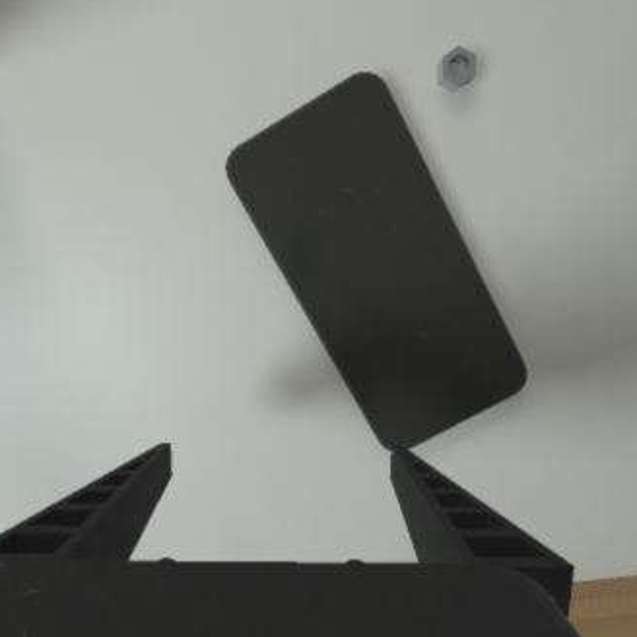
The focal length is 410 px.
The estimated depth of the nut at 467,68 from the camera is 169 millimeters.
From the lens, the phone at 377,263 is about 175 millimeters away.
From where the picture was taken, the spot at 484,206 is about 181 millimeters away.
